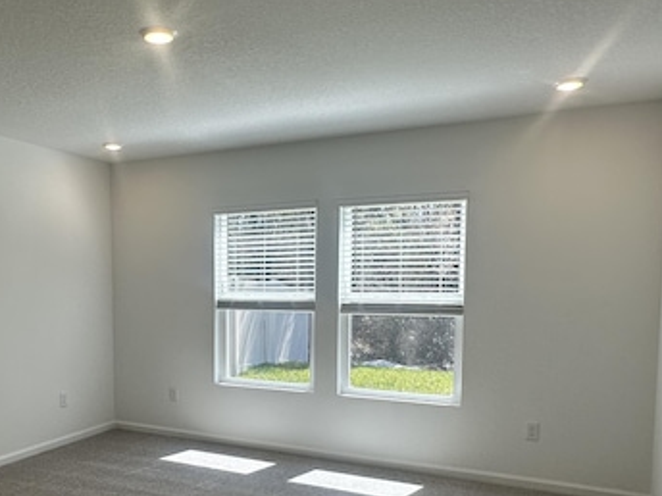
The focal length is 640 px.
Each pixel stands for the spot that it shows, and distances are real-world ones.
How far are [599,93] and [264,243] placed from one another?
252cm

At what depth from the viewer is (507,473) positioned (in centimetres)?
454

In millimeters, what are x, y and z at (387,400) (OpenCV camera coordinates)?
(410, 1158, 4845)

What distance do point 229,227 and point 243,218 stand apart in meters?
0.15

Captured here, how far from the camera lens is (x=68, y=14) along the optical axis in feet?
8.52

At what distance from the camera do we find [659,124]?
4.38m

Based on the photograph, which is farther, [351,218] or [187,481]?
[351,218]

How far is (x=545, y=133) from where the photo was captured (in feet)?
15.0

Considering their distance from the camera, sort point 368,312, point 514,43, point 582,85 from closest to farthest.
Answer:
point 514,43 < point 582,85 < point 368,312

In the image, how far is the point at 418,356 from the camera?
4.90 meters

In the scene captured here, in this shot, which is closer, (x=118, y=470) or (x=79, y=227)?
(x=118, y=470)

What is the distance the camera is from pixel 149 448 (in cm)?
499

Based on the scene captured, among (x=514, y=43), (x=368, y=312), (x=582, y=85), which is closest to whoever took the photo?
(x=514, y=43)

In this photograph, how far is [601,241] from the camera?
4.44m

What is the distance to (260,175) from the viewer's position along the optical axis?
5296 millimetres

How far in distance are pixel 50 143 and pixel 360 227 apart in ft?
8.25

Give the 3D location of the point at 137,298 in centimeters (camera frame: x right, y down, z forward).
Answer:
(-178, 46, 566)

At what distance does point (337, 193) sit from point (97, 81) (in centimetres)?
213

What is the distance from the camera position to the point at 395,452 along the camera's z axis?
15.7ft

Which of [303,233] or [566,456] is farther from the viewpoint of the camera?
[303,233]

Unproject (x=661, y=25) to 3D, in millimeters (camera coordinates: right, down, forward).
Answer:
(1353, -911, 3135)

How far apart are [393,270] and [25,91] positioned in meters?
2.81

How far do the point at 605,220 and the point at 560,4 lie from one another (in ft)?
6.40
